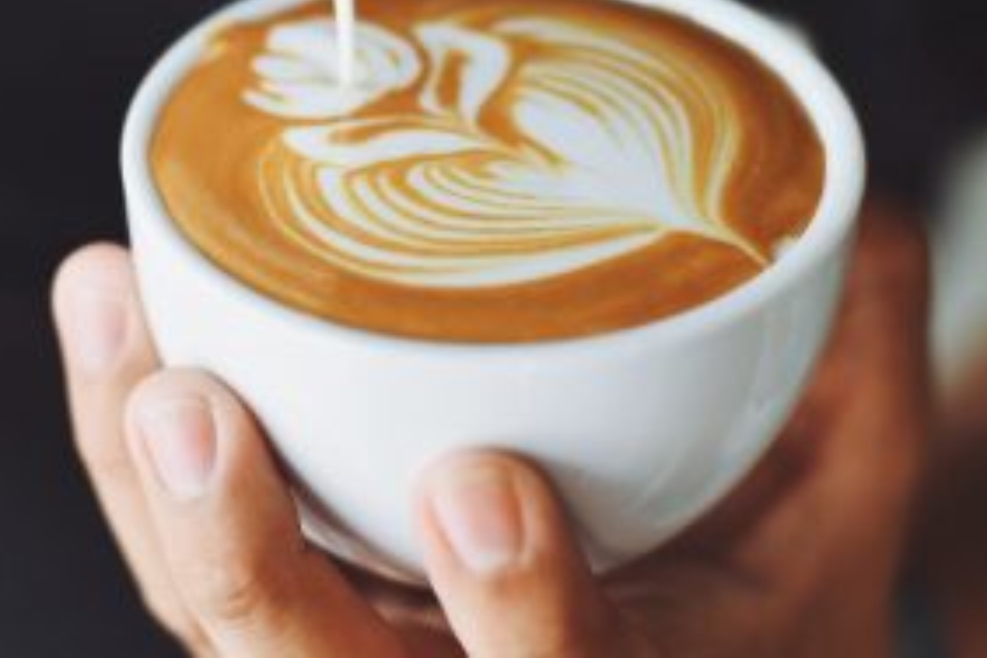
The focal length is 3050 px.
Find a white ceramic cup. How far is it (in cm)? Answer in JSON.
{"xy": [509, 397], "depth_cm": 41.7}
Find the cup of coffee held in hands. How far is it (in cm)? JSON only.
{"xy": [495, 236], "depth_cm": 44.7}
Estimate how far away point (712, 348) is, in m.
0.421
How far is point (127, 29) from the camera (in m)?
0.614
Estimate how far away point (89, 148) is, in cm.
61.4
